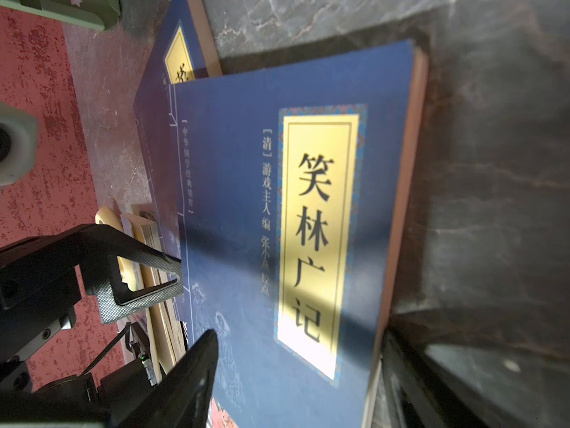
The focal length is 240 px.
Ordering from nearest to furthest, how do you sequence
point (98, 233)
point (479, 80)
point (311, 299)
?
point (479, 80)
point (311, 299)
point (98, 233)

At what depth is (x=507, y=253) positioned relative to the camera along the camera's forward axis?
6.4 centimetres

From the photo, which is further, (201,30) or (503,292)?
(201,30)

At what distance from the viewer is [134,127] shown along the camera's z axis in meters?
0.259

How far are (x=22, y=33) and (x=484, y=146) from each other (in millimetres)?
684

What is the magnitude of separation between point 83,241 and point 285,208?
0.511 feet

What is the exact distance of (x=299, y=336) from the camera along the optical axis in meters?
0.102

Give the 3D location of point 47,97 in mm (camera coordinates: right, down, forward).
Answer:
(-446, -206, 468)

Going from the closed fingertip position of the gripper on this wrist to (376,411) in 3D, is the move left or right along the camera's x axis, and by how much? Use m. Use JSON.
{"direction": "right", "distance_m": 0.036}

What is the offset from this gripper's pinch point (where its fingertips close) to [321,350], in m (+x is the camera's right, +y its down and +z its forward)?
(0.011, 0.002, 0.000)

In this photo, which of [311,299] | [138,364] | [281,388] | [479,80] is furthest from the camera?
[138,364]

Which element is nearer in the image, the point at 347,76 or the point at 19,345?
the point at 347,76

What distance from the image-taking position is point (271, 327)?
11.3 centimetres

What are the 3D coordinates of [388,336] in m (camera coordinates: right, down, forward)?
(0.038, 0.042, 0.088)

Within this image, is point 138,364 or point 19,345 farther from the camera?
point 138,364

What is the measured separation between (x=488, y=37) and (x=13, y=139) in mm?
180

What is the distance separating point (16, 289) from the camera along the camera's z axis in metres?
0.128

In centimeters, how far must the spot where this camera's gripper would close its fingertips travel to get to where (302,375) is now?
2.0

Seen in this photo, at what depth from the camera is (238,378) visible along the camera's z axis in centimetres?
14.2

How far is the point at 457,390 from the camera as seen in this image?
0.081 meters

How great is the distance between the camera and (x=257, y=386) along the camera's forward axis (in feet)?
0.425

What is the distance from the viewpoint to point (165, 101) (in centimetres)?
16.7

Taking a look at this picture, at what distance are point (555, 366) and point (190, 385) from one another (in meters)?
0.101

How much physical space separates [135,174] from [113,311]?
0.516ft

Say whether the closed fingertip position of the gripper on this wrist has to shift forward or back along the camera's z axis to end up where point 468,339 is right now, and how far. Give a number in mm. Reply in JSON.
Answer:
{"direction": "back", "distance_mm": 20}

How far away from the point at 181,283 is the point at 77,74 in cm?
45.1

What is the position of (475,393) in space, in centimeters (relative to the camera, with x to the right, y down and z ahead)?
(6.3, 5.5, 7.7)
